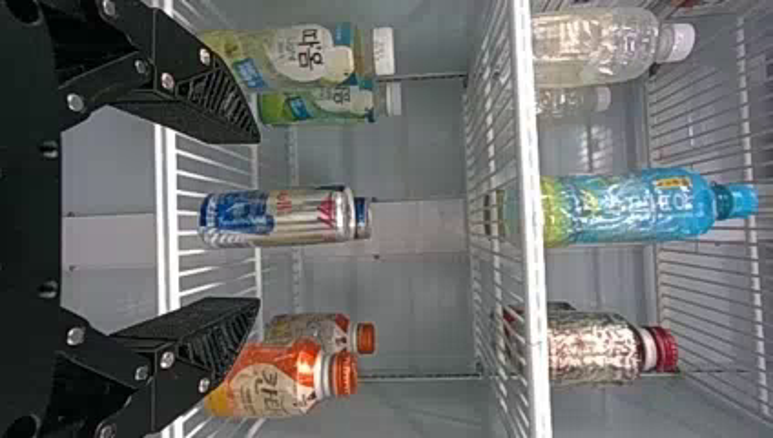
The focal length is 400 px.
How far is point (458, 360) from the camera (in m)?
0.62
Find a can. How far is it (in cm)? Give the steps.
Position in the image: (290, 216)
Edges: (198, 222), (353, 213)
Span in pixels = sqrt((353 - 198)**2 + (222 - 213)**2) = 155 px
Actual span ~ 13.8 cm
Depth = focal length * actual span / span in pixels = 400 * 13.8 / 155 = 35.6 cm
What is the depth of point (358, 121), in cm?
50.2
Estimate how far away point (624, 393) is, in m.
0.52
